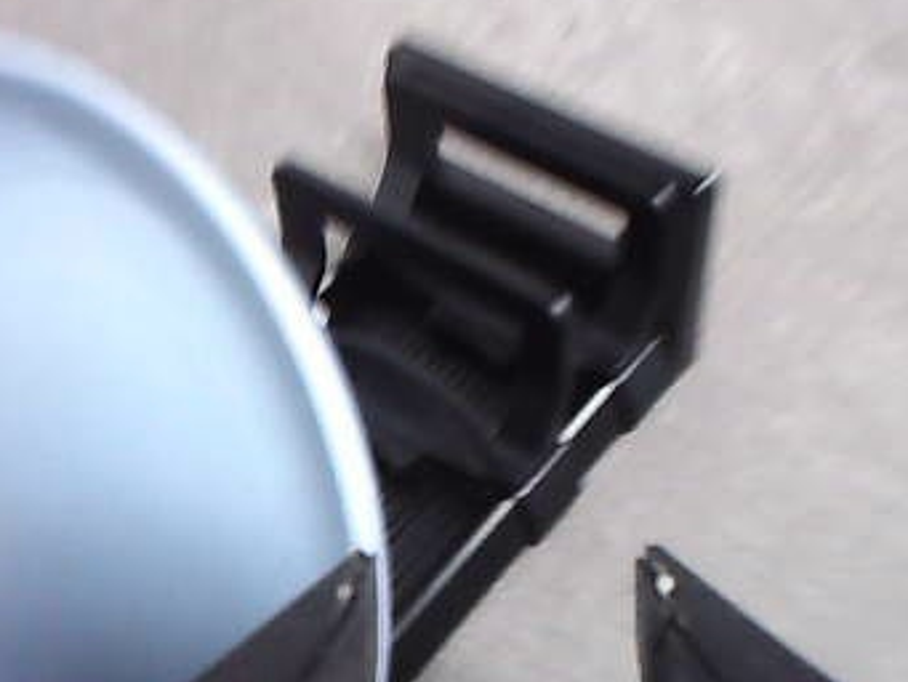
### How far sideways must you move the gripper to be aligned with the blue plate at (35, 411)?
4.2 in to the left, approximately.

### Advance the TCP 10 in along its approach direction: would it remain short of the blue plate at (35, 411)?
no

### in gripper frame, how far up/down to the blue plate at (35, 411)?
Move 1.5 in down.

